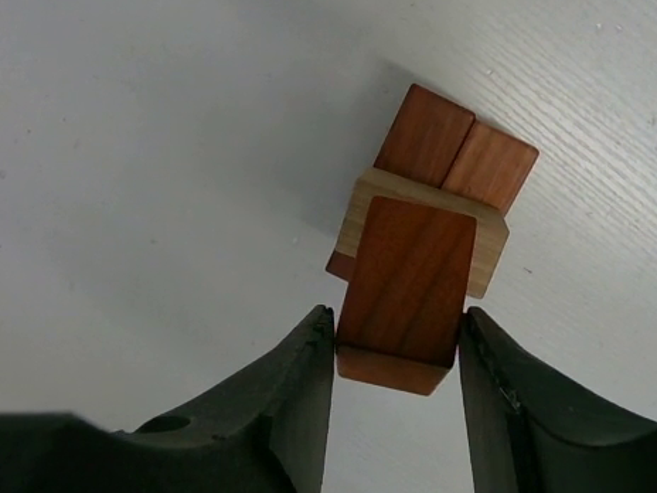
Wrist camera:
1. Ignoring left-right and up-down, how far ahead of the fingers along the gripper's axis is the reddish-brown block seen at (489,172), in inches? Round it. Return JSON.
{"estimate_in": 3}
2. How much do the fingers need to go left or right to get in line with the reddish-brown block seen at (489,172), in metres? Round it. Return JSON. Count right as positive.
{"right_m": 0.04}
